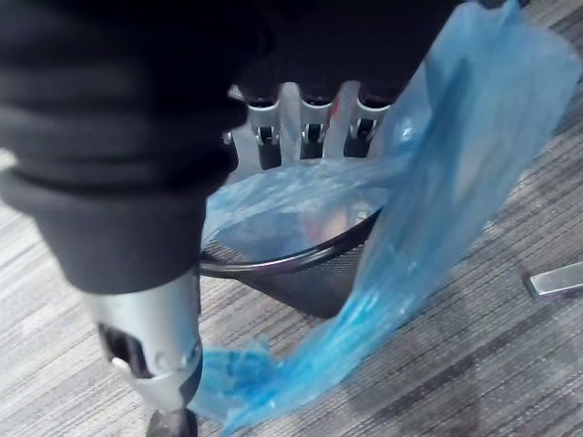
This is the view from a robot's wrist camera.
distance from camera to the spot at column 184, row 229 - 2.4 in
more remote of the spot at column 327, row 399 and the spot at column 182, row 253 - the spot at column 327, row 399
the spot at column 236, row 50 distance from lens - 1.8 in
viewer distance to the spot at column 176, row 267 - 2.7 in
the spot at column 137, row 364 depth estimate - 4.1 in
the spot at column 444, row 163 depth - 5.5 in
